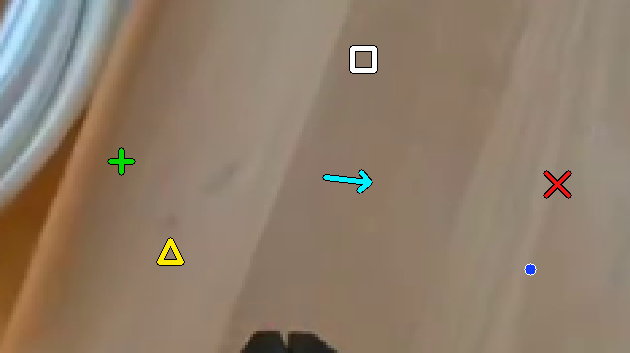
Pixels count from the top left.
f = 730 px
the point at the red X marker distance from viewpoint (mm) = 210
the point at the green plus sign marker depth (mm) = 187
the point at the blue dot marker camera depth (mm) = 204
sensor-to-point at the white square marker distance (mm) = 205
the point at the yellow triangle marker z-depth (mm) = 186
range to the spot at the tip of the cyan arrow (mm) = 200
